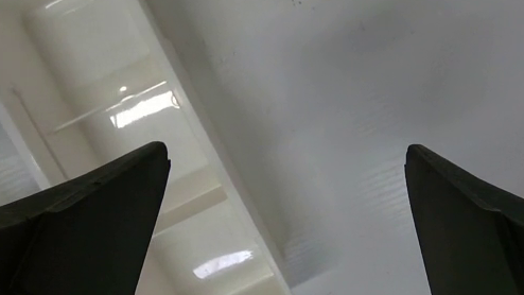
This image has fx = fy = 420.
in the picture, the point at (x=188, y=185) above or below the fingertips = below
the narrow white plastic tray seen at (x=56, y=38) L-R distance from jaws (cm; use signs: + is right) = -16.1
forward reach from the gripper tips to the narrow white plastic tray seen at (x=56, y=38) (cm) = 12.9
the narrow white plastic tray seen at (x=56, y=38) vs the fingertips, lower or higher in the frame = higher
